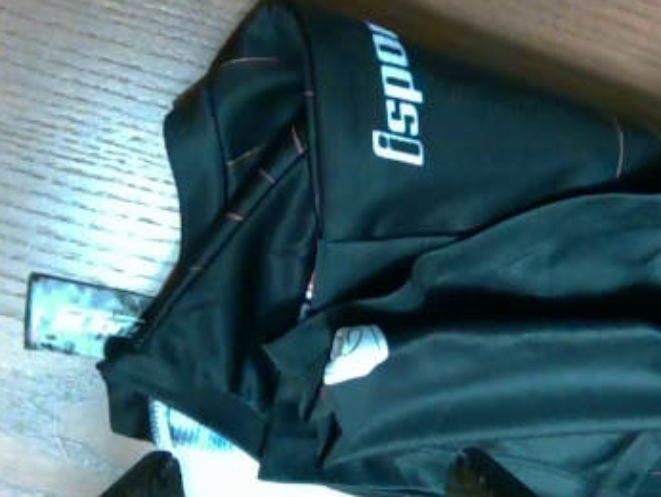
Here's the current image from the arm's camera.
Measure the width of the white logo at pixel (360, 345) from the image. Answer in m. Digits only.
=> 0.02
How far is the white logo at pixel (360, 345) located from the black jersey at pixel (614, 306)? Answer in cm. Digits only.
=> 9
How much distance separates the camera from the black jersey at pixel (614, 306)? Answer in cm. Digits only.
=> 21
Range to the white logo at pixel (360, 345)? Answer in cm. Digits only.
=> 20
